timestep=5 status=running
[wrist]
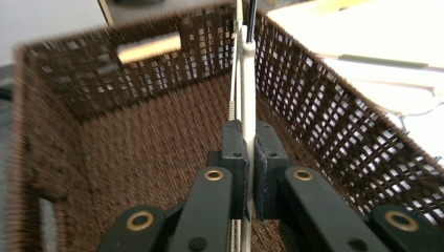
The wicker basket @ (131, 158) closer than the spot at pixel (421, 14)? yes
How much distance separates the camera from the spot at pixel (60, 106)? 258 mm
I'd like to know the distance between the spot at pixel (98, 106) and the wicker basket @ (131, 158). 89 mm
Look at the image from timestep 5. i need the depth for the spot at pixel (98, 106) 306 mm
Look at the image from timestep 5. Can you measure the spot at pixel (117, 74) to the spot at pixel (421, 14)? 657 mm
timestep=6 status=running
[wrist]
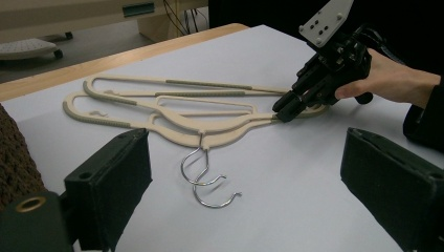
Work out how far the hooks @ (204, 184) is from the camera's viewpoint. 257 mm
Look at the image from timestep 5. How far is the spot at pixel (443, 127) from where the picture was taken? 333 mm
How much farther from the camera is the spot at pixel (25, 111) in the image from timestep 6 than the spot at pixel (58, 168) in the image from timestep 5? 122 mm
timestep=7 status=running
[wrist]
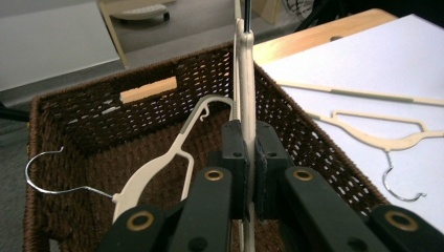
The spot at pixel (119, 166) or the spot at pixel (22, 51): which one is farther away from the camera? the spot at pixel (22, 51)
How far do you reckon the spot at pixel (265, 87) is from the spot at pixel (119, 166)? 234 mm
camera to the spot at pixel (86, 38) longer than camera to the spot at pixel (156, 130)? yes
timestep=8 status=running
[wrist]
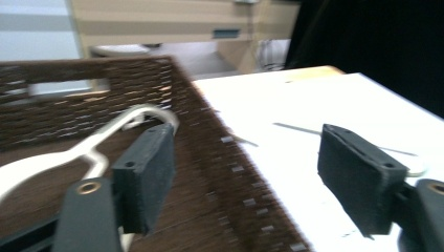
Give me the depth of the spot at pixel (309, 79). 618 mm
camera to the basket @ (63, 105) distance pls 297 mm
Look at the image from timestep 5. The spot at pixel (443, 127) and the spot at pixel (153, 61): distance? 427 mm
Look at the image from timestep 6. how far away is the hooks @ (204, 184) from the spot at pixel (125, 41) 1970 mm
